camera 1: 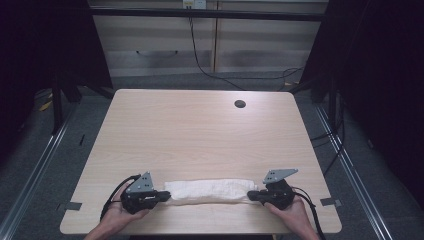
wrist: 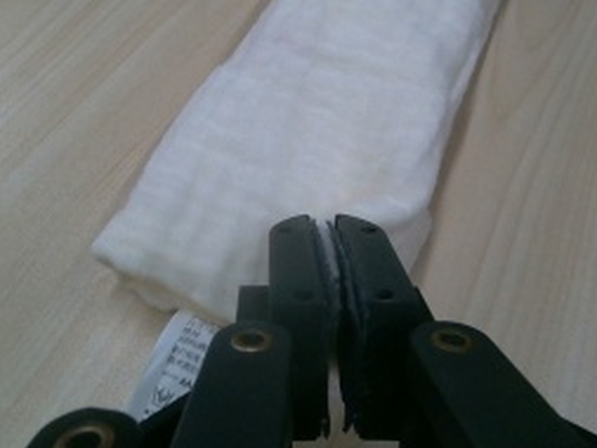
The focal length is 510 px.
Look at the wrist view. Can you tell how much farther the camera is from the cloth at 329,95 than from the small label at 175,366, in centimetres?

6.0

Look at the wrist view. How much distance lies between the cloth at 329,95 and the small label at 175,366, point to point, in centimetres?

9.4

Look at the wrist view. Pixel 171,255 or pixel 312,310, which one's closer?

pixel 312,310

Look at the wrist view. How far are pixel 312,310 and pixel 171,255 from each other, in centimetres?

4.1

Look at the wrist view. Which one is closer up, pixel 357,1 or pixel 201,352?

pixel 201,352

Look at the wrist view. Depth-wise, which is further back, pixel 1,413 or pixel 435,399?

pixel 1,413

